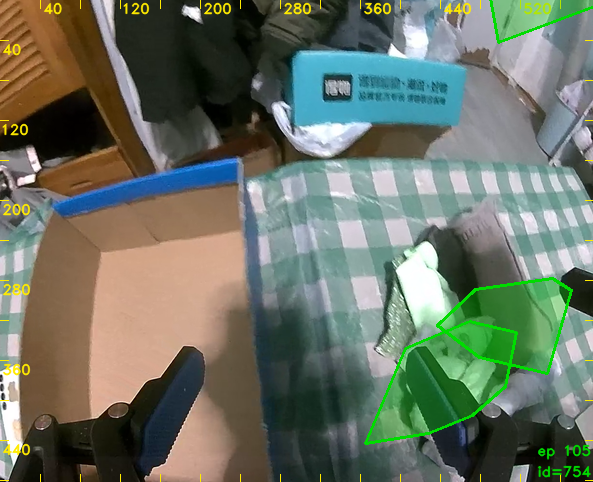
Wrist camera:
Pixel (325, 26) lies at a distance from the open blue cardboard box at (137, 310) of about 0.490 m.
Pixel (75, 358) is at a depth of 0.237 m.
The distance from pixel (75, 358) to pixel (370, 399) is 0.315 m.
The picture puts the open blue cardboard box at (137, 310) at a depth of 0.294 m.
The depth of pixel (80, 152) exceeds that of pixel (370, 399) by 0.534 m.
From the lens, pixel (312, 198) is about 0.339 m away.
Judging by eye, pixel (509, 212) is 0.357 m from the camera.
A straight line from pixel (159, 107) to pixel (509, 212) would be 0.607 m long.
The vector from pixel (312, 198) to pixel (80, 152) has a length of 0.905 m.
